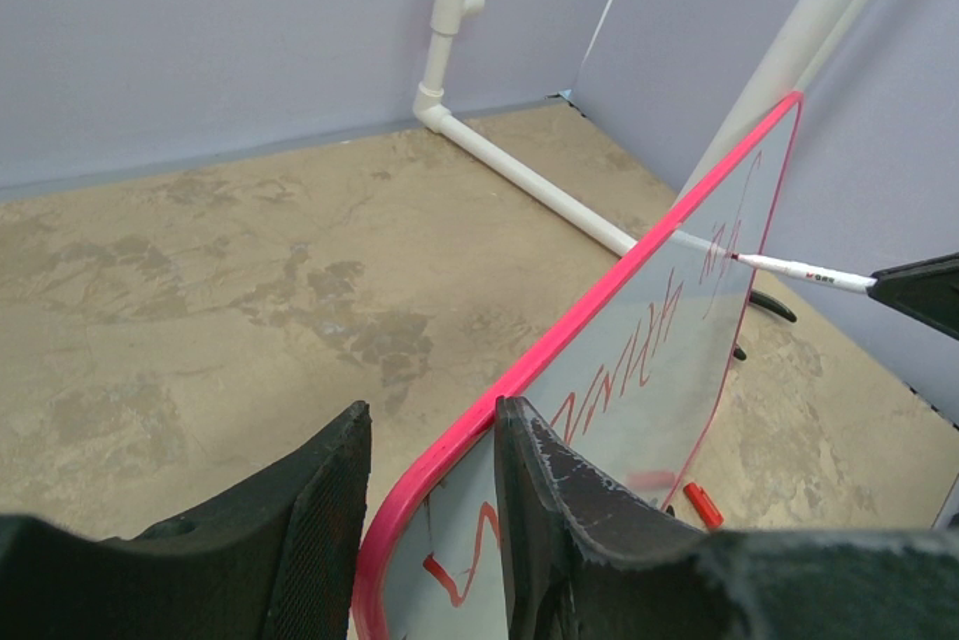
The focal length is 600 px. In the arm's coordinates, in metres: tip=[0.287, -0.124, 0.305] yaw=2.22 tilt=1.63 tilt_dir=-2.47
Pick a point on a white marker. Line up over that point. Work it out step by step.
White marker: pixel (816, 275)
Where the gripper would land: below the picture
Offset right in the picture: about 0.229 m
Offset up in the picture: about 0.171 m
Picture right, in the arm's axes = (cos(yaw), sin(yaw)) = (cos(2.22), sin(2.22)) = (-0.605, 0.797)
Picture up, in the arm's axes = (-sin(yaw), cos(yaw)) = (-0.797, -0.605)
Move = offset right * picture right + offset up * picture up = 0.229 * (-0.605, 0.797) + 0.171 * (-0.797, -0.605) = (-0.275, 0.079) m
Goal = tip + move = (0.287, -0.124) + (-0.275, 0.079) = (0.012, -0.045) m
Distance to move = sqrt((-0.275)^2 + 0.079^2) = 0.286 m
Lined up before the move (within 0.02 m)? 0.286 >= 0.02, so no
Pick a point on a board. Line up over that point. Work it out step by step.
Board: pixel (619, 374)
Where the gripper would land: below the picture
Offset right in the picture: about 0.081 m
Offset up in the picture: about 0.063 m
Picture right, in the arm's axes = (cos(yaw), sin(yaw)) = (cos(2.22), sin(2.22)) = (-0.605, 0.797)
Picture up, in the arm's axes = (-sin(yaw), cos(yaw)) = (-0.797, -0.605)
Move = offset right * picture right + offset up * picture up = 0.081 * (-0.605, 0.797) + 0.063 * (-0.797, -0.605) = (-0.099, 0.026) m
Goal = tip + move = (0.287, -0.124) + (-0.099, 0.026) = (0.188, -0.098) m
Distance to move = sqrt((-0.099)^2 + 0.026^2) = 0.102 m
Lined up before the move (within 0.02 m)? 0.102 >= 0.02, so no
